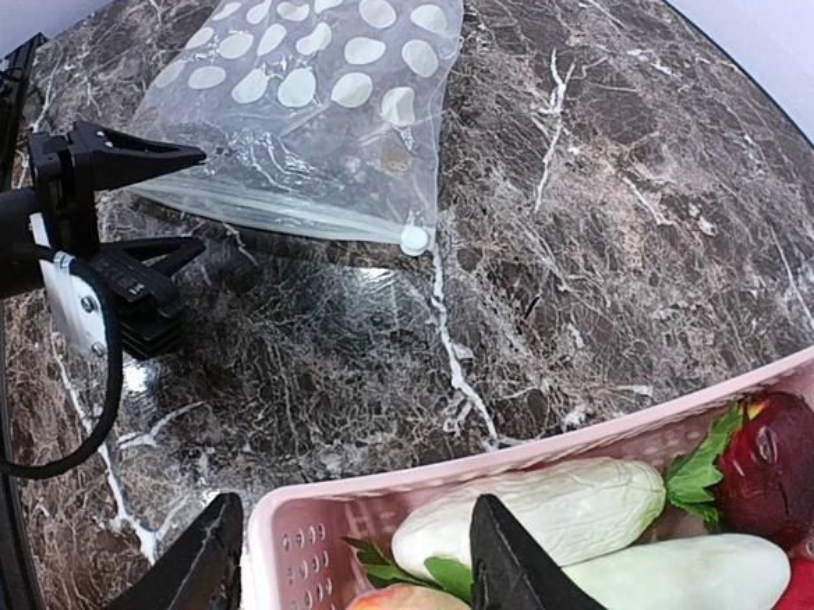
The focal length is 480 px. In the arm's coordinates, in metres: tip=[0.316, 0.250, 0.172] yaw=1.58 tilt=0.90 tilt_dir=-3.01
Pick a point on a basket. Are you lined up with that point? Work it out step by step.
Basket: pixel (307, 568)
Where the gripper would land if lowered straight down: (405, 501)
Offset right in the image ≈ -0.039 m
Offset up in the image ≈ -0.030 m
Image right, in the arm's axes = (cos(yaw), sin(yaw)) = (cos(1.58), sin(1.58)) = (-0.009, 1.000)
Image up, in the arm's axes = (-sin(yaw), cos(yaw)) = (-1.000, -0.009)
Move = offset right · image right + offset up · image up = -0.039 · (-0.009, 1.000) + (-0.030) · (-1.000, -0.009) = (0.030, -0.039) m
New position = tip + move = (0.316, 0.250) + (0.030, -0.039) = (0.346, 0.211) m
Length of the move = √(0.030² + (-0.039)²) = 0.049 m
Lined up (within 0.02 m)? 0.049 ≥ 0.02, so no
